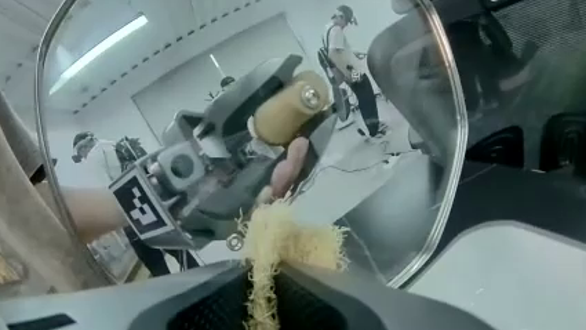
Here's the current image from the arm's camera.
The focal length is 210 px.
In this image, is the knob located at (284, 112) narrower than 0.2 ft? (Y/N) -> Y.
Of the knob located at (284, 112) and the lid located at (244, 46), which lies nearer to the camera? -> The knob.
